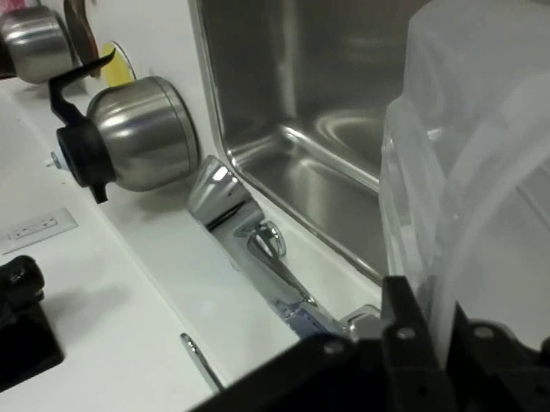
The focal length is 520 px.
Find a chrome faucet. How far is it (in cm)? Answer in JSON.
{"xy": [223, 206], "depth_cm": 34.7}
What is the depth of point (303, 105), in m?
0.779
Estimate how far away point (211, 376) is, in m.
0.469
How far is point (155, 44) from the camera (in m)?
0.773
